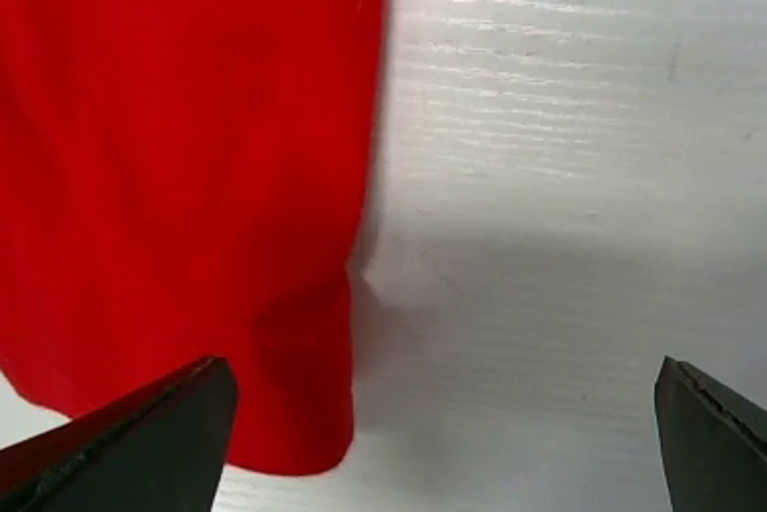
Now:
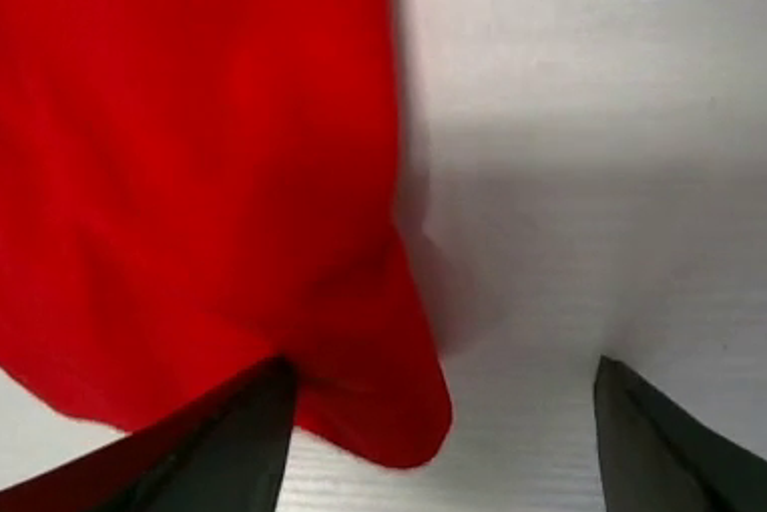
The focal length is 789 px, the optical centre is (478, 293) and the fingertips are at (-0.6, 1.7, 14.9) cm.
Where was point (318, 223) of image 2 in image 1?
[290, 261]
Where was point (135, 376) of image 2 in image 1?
[101, 370]
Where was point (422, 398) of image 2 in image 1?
[334, 414]
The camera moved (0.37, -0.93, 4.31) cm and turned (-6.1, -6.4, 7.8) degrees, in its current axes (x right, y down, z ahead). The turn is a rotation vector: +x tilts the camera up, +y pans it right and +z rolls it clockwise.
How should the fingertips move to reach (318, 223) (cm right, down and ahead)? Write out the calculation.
Same point in image 1: (290, 261)
Lens distortion: small
Corrected for the turn = (290, 261) rotated by (6.1, 6.4, -7.8) degrees = (372, 198)
Disparity in x = 372 - 318 = 54 px
Pixels from centre = 372 - 478 = -106 px
Depth = (focal length * move right - pixels from centre * move ahead) / disparity = (789 * 0.37 - (-106) * 4.31) / 54 = (291.93 - (-456.86)) / 54 = 748.79 / 54 = 13.9 cm
Right of the camera = (x - centre x) * depth / focal length = (318 - 478) * 13.9 / 789 = -2.8 cm
Down from the camera = (y - centre y) * depth / focal length = (223 - 293) * 13.9 / 789 = -1.2 cm
From the fingertips = (right, down, depth) - fingertips = (-2.8, -1.2, 13.9) - (-0.6, 1.7, 14.9) = (-2.2, -2.9, -1.0) cm
Would the fingertips close on that exact spot? no
